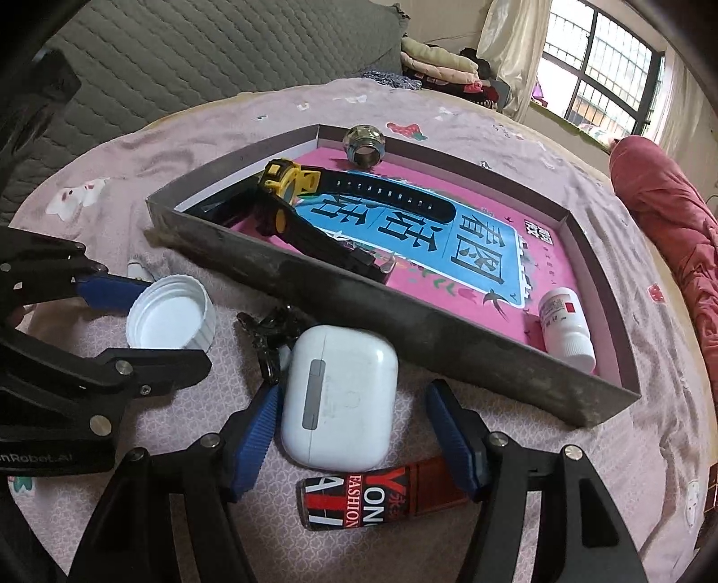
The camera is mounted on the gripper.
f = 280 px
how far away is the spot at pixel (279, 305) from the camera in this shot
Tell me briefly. The spot at pixel (279, 305) sits 12.4 cm from the camera.
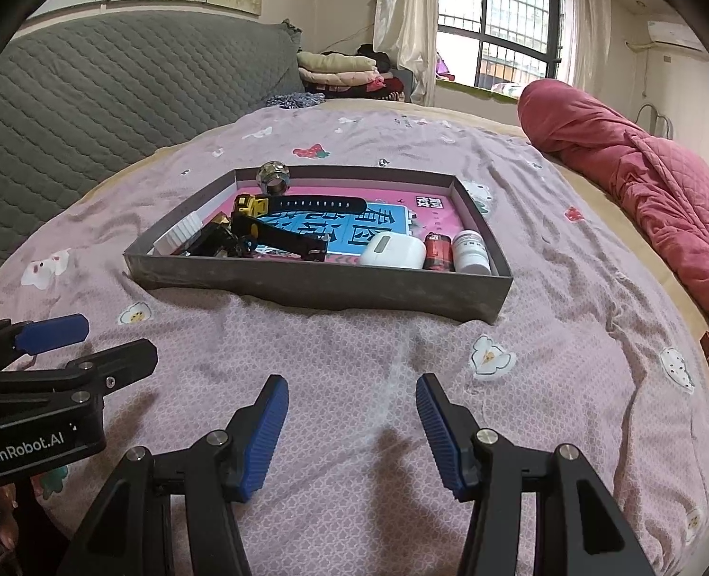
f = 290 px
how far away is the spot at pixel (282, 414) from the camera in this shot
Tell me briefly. The spot at pixel (282, 414) sits 10.8 cm from the camera.
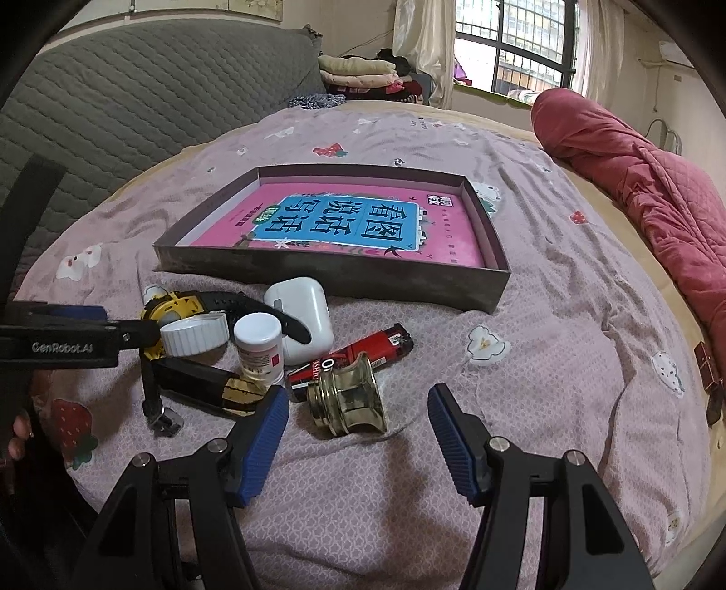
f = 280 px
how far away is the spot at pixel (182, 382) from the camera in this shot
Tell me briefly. The spot at pixel (182, 382) sits 13.9 cm from the camera.
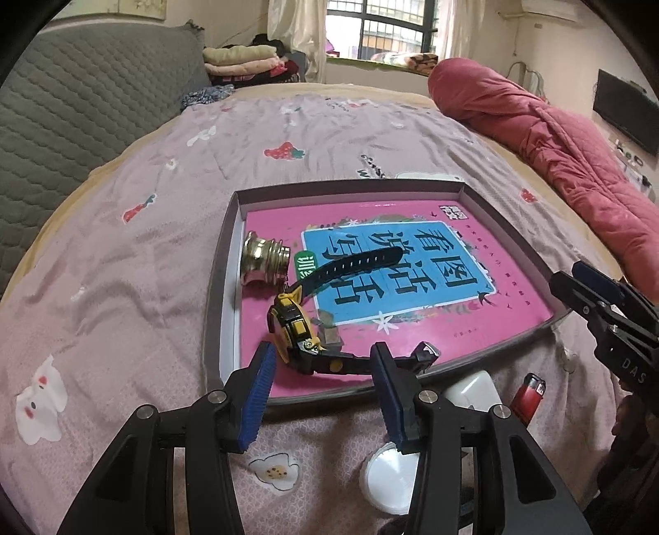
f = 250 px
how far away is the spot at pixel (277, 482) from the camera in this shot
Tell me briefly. The spot at pixel (277, 482) sits 10.9 cm from the camera.
